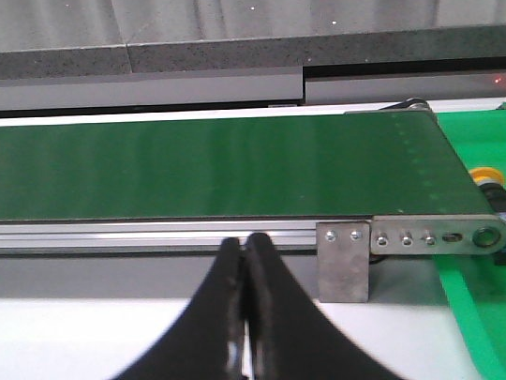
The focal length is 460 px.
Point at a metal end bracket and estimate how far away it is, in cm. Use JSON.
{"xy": [348, 259], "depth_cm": 28.4}
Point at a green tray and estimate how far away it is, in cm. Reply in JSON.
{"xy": [498, 323], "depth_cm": 26.8}
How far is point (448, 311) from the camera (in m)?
0.284
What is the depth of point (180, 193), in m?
0.314
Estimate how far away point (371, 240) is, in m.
0.275
